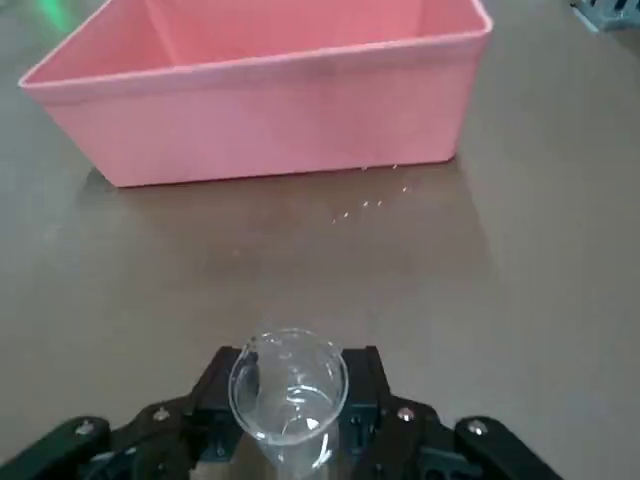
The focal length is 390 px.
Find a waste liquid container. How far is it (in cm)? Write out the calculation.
Pixel: (281, 120)
Endpoints: (28, 93), (469, 93)
Span in pixels = 469 - 28 = 441 px
Real span ≈ 30.3 cm
Distance = focal length × real span / span in pixels = 390 × 30.3 / 441 = 26.8 cm
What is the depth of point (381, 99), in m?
0.264
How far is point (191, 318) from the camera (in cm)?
24.7
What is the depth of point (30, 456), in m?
0.083
